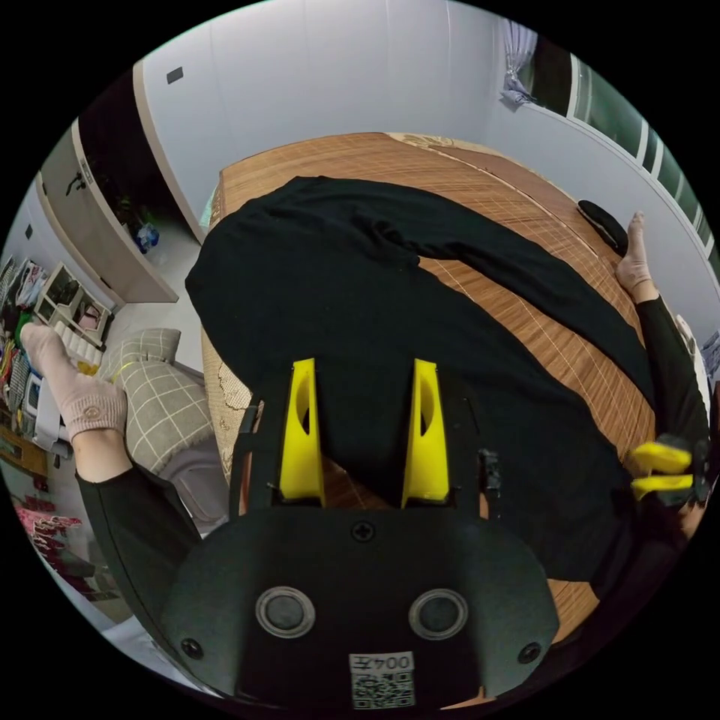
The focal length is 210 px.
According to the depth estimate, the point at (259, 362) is 0.211 meters from the camera.
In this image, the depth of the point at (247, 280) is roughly 0.260 meters.
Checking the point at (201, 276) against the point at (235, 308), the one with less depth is the point at (235, 308).
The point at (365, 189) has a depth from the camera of 0.371 meters.
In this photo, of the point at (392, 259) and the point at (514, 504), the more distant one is the point at (392, 259).
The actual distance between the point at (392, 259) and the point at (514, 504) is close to 0.328 meters.
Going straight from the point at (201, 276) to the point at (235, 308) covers 0.145 meters.
